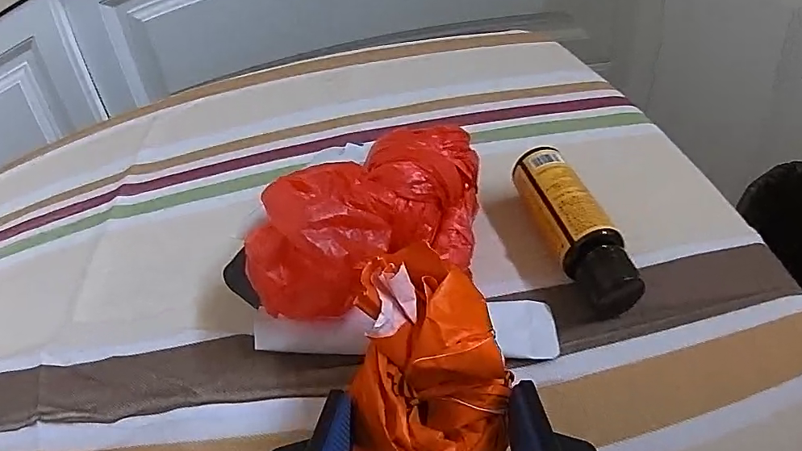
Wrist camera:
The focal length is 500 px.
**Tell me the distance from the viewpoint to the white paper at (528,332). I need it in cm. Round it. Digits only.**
15

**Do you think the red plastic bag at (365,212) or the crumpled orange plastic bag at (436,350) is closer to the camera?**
crumpled orange plastic bag

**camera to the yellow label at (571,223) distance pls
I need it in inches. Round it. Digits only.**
6

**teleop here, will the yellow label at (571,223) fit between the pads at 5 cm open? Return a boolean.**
True

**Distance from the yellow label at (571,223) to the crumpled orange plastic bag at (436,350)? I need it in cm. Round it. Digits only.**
8

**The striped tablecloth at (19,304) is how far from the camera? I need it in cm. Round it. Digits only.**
19

